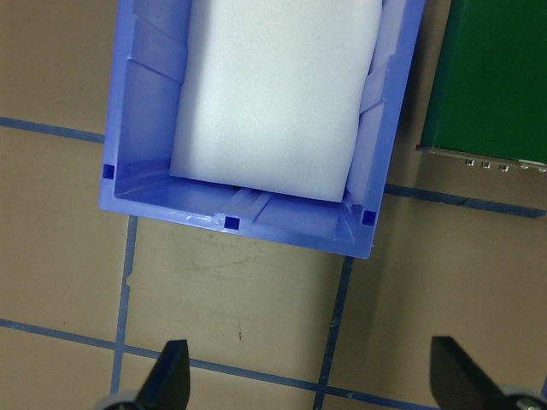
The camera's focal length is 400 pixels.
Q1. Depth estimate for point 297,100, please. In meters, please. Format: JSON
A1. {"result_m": 0.37}

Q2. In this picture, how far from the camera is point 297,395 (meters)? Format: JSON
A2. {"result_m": 0.45}

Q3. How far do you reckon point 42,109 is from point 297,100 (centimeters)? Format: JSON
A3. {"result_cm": 28}

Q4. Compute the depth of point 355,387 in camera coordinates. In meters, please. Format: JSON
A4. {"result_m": 0.45}

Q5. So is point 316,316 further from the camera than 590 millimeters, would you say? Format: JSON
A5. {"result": false}

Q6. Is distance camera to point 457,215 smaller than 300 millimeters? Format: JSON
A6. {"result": false}

